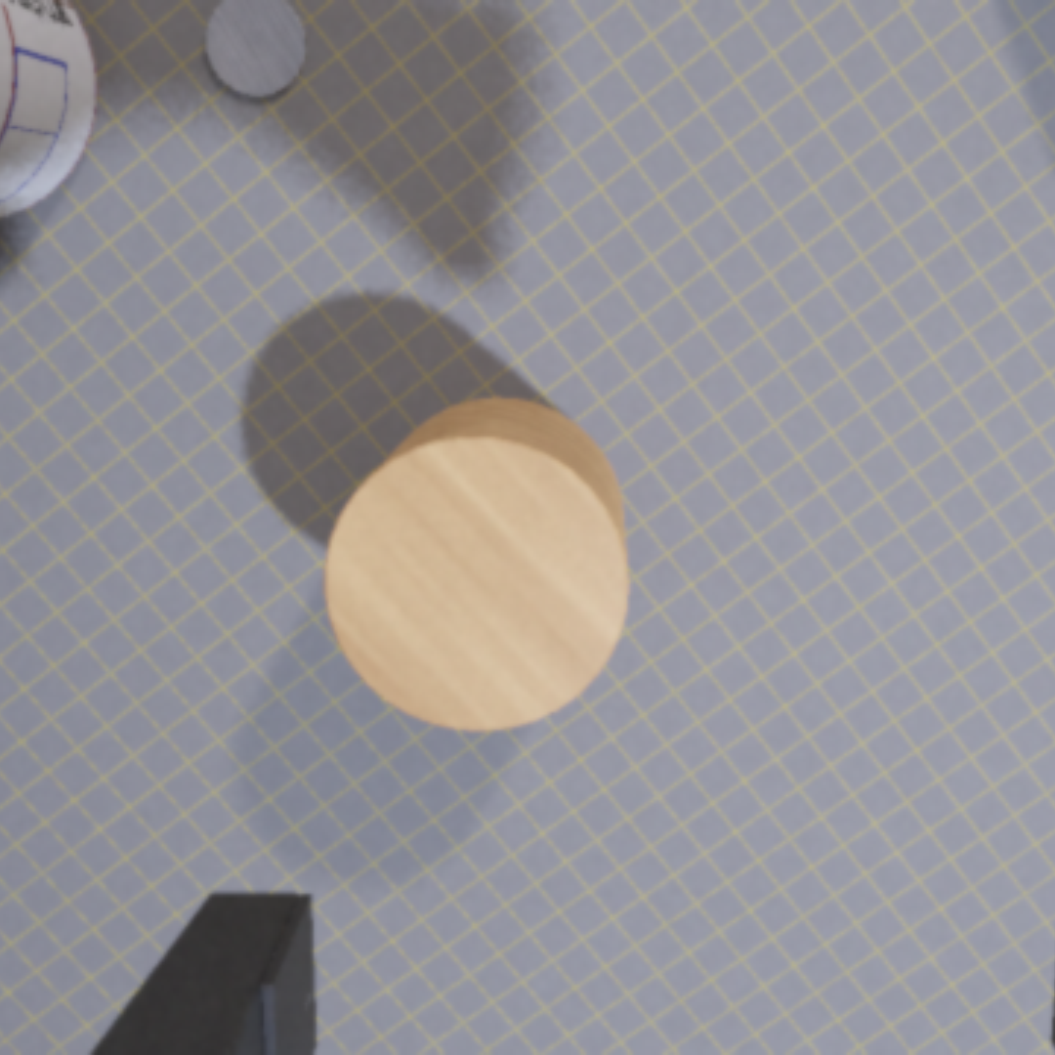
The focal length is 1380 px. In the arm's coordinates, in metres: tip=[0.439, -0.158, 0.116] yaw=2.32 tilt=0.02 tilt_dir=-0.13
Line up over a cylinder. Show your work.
Cylinder: at (482, 567)
Spot straight below the gripper: (641, 554)
Error right in the image ≈ -0.028 m
Error up in the image ≈ 0.011 m
Image right, in the arm's axes = (cos(yaw), sin(yaw)) = (cos(2.32), sin(2.32)) = (-0.681, 0.732)
Image up, in the arm's axes = (-sin(yaw), cos(yaw)) = (-0.732, -0.681)
Move = error right × image right + error up × image up = -0.028 × (-0.681, 0.732) + 0.011 × (-0.732, -0.681) = (0.011, -0.028) m
Goal = tip + move = (0.439, -0.158) + (0.011, -0.028) = (0.450, -0.186) m
Length of the move = √(0.011² + (-0.028)²) = 0.030 m
Lined up before moving (within 0.02 m)? 0.030 ≥ 0.02, so no
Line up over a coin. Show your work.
Coin: at (256, 45)
Spot straight below the gripper: (641, 554)
Error right in the image ≈ -0.076 m
Error up in the image ≈ 0.102 m
Image right, in the arm's axes = (cos(yaw), sin(yaw)) = (cos(2.32), sin(2.32)) = (-0.681, 0.732)
Image up, in the arm's axes = (-sin(yaw), cos(yaw)) = (-0.732, -0.681)
Move = error right × image right + error up × image up = -0.076 × (-0.681, 0.732) + 0.102 × (-0.732, -0.681) = (-0.023, -0.125) m
Goal = tip + move = (0.439, -0.158) + (-0.023, -0.125) = (0.416, -0.283) m
Length of the move = √((-0.023)² + (-0.125)²) = 0.127 m
Lined up before moving (within 0.02 m)? 0.127 ≥ 0.02, so no
